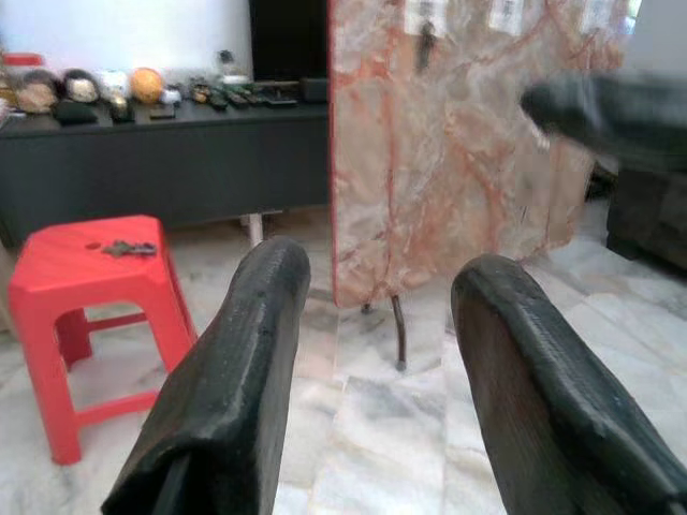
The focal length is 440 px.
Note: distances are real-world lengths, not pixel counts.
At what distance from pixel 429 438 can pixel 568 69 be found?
0.963 metres

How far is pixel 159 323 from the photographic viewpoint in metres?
0.877

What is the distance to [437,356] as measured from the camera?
1.250 metres

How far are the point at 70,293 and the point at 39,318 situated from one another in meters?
0.070

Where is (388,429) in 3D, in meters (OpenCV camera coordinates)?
(0.103, 0.411, 1.040)

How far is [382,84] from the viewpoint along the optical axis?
2.818 feet

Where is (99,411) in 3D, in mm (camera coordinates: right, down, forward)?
(-515, 322, 912)

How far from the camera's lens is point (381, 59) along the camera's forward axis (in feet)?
2.746

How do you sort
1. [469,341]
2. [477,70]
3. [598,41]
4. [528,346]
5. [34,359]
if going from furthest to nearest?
[598,41], [477,70], [34,359], [469,341], [528,346]

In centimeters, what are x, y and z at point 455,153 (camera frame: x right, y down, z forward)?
(25.9, -24.3, 101.4)

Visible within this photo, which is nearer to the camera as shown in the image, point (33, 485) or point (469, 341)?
point (469, 341)

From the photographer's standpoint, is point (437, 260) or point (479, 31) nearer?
point (479, 31)

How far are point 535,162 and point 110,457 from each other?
4.095 ft

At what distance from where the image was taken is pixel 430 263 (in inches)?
44.32

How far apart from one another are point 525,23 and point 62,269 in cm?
109.3

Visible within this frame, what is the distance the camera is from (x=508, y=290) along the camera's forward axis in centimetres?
8.1

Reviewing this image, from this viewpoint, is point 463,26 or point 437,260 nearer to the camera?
point 463,26

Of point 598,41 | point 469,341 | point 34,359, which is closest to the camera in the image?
point 469,341

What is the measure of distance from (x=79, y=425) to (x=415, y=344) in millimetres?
856

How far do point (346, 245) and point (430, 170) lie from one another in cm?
26.2

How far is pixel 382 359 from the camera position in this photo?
1.231 meters

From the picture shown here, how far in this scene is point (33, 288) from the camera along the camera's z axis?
0.785 meters

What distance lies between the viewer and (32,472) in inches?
36.11
